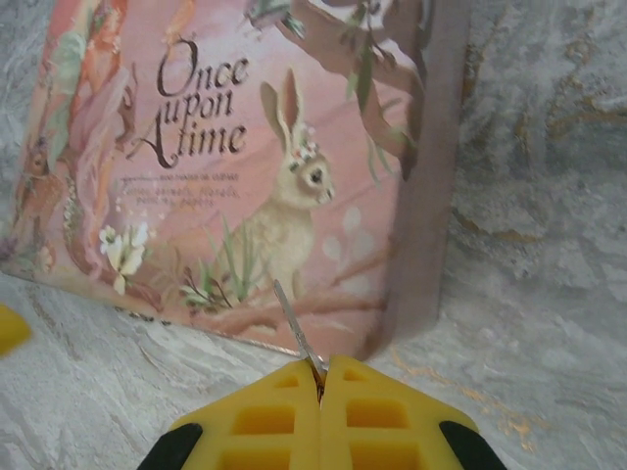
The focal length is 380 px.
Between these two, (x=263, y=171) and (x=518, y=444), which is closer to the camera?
(x=263, y=171)

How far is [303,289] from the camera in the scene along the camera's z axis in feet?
0.392

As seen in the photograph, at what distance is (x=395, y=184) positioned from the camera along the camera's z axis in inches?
4.36

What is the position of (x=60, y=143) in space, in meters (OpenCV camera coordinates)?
(-0.140, -0.051, 0.209)

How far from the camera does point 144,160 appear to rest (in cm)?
17.1

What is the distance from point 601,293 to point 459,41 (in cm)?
12.2

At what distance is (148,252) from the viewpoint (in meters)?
0.161

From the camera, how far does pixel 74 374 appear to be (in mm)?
318

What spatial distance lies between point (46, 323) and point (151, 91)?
287mm

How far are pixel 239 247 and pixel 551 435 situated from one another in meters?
0.145

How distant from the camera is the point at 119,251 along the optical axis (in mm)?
172

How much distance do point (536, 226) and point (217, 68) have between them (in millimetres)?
151

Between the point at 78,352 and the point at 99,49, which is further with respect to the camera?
the point at 78,352

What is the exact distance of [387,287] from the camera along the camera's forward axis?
10.9 cm

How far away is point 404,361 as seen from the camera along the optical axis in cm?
18.6

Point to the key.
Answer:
[294,319]

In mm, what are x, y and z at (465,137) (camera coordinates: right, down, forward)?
(74, -48, 186)

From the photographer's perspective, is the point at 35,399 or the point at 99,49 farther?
the point at 35,399
